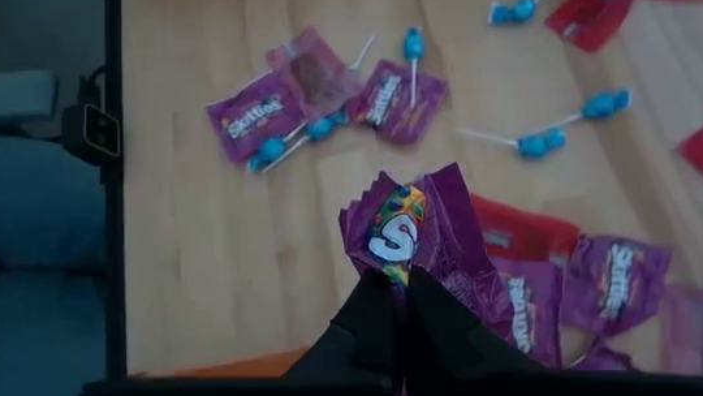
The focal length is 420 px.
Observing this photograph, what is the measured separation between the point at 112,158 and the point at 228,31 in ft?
0.590

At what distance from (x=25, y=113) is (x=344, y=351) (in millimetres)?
594

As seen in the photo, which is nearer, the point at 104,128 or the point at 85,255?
the point at 104,128

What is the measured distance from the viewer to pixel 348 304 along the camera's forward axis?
82 mm

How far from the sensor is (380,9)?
44.0cm

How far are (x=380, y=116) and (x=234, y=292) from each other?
8.14 inches

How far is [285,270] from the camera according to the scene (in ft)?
1.221

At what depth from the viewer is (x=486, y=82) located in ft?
1.308

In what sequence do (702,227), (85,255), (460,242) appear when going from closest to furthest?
1. (460,242)
2. (702,227)
3. (85,255)

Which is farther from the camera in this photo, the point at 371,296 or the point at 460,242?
the point at 460,242

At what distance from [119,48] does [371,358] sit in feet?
1.737

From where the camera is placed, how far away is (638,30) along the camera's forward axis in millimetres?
392

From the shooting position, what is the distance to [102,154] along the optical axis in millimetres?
403

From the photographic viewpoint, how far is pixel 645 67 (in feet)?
1.250

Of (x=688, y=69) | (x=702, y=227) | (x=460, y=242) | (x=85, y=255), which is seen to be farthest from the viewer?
(x=85, y=255)

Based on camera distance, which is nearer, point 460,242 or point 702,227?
point 460,242

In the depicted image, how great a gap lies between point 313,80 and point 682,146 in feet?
1.072

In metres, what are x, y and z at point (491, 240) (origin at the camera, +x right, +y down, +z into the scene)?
(0.115, 0.035, 0.348)

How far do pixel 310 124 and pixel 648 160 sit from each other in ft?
0.957

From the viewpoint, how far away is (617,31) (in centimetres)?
39.5

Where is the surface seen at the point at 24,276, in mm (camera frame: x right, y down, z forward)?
(-402, 97, 507)

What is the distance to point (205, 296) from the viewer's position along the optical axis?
37.6 cm

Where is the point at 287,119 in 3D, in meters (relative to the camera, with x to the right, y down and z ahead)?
(-0.062, -0.075, 0.408)
